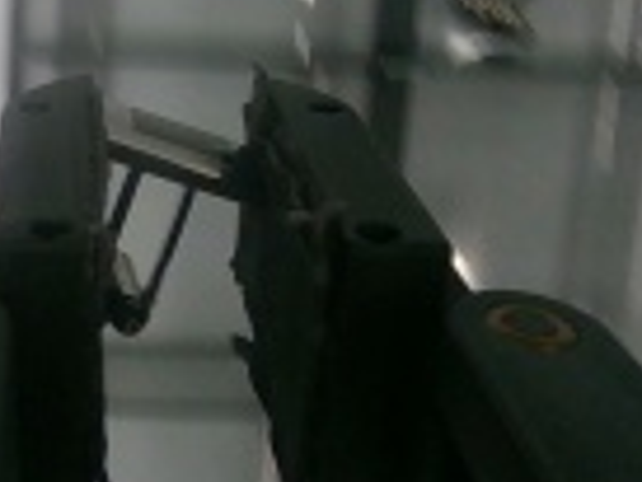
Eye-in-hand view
Of the pair the spot at pixel <349, 11> and the spot at pixel <386, 311>, the one farther out is the spot at pixel <349, 11>.
The spot at pixel <611, 208> and the spot at pixel <349, 11> sit about 6.3 centimeters from each other.
The spot at pixel <222, 320> appears at a camera distance of 19.7 centimeters.
From the viewpoint of this photo, the spot at pixel <611, 208> is 20.9 centimeters away.
Along the camera's viewing axis, the spot at pixel <428, 49> is 19.0 centimeters out.
The spot at pixel <335, 86> appears at a camera distance of 18.9 centimeters.
From the viewpoint of this photo, the spot at pixel <325, 58> is 18.7 centimeters away.
